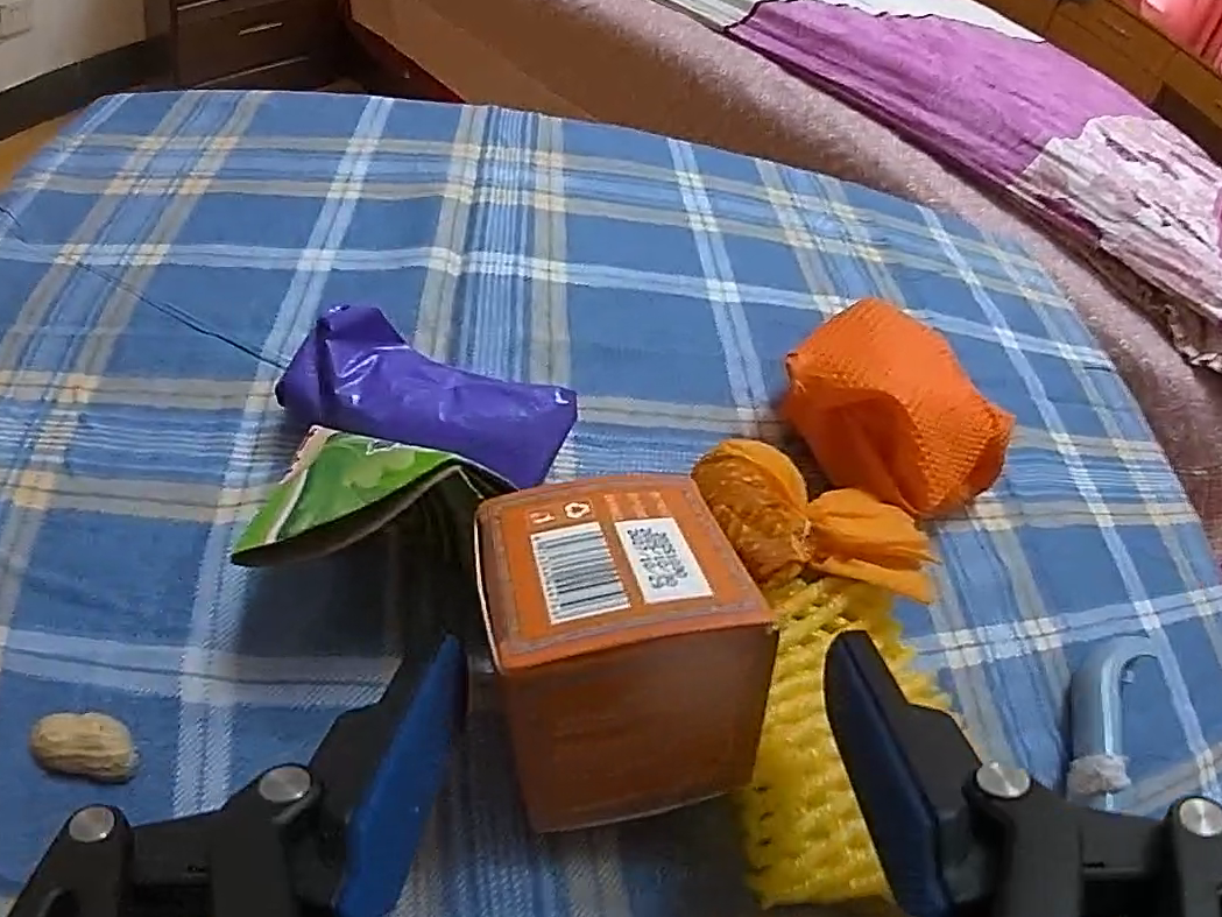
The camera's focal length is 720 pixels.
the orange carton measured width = 42 mm
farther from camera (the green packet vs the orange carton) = the green packet
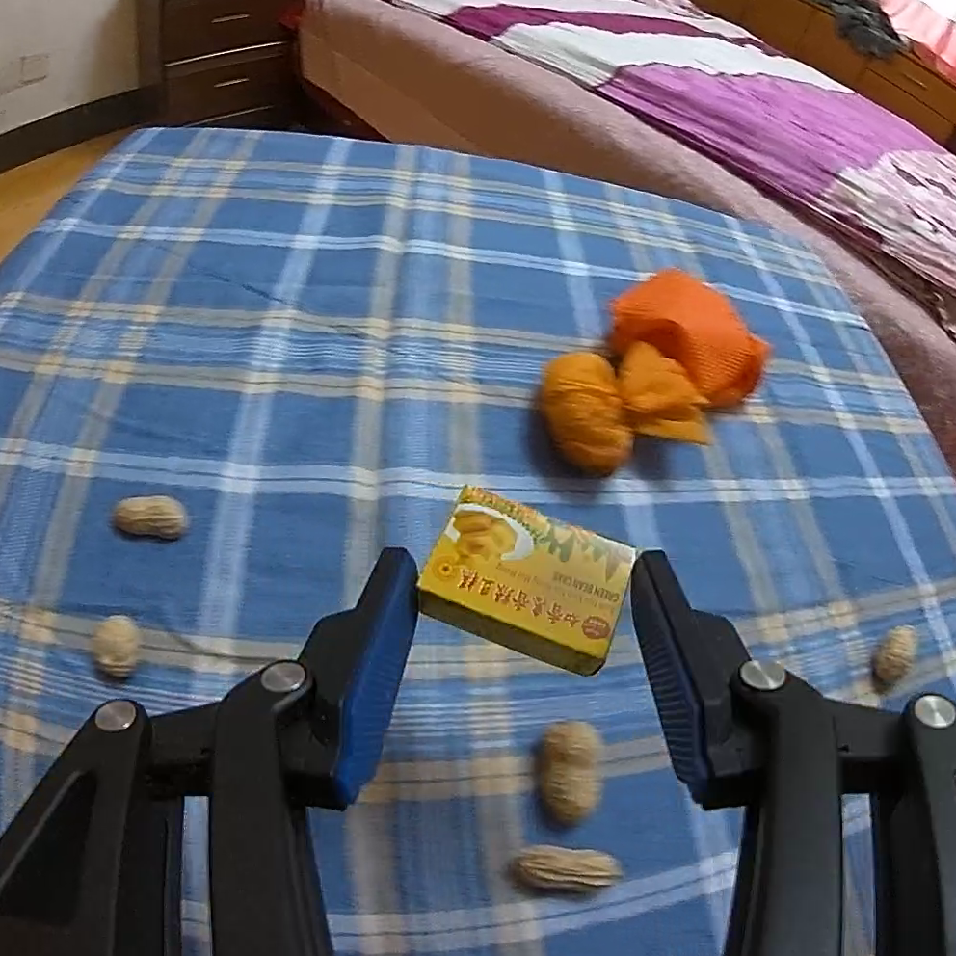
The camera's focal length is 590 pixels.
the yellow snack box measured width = 27 mm
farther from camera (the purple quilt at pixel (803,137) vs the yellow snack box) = the purple quilt
